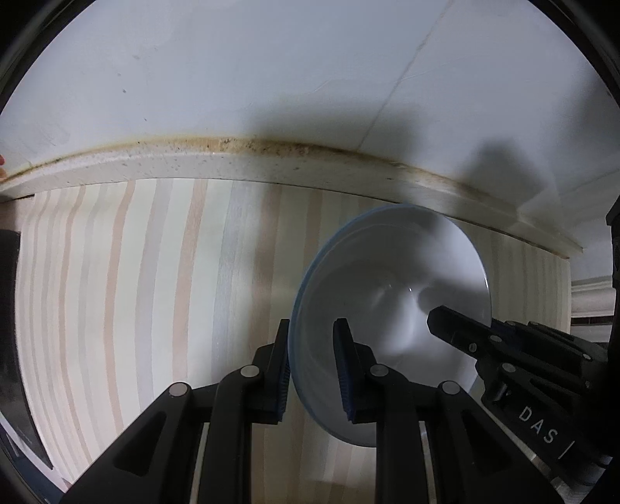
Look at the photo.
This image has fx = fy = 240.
**From the camera, how far is the spot at (x=117, y=162)? In metres, please.**
0.163

**I'm trying to figure out if the spot at (x=511, y=226) or the stained speckled backsplash ledge at pixel (x=271, y=163) is closer to the camera. Which?**
stained speckled backsplash ledge at pixel (x=271, y=163)

**Point to the striped wooden counter.**
(x=155, y=294)

